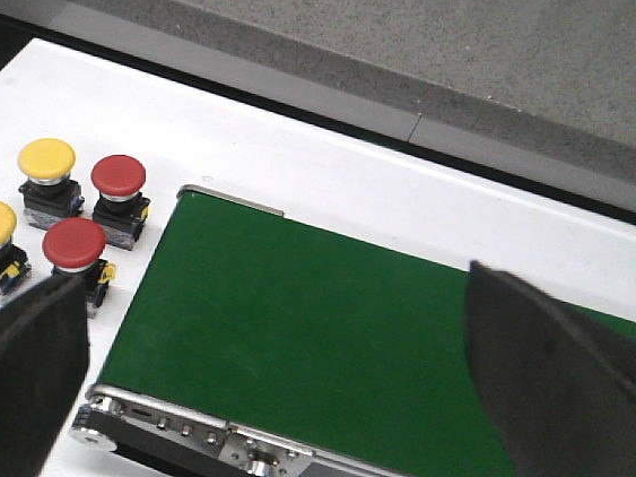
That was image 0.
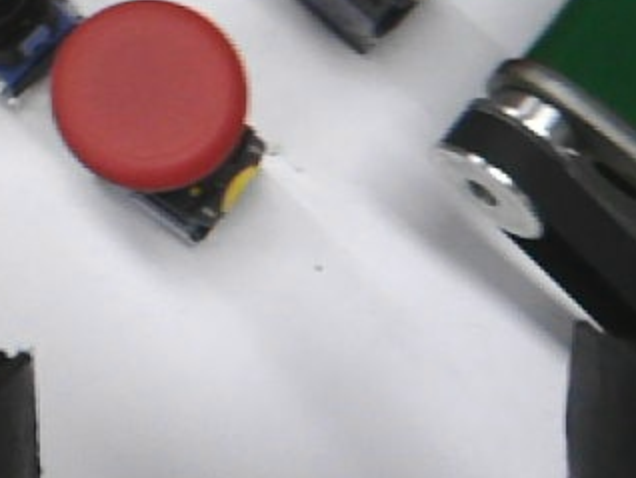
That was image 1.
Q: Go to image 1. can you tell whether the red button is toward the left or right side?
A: left
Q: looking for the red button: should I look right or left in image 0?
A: left
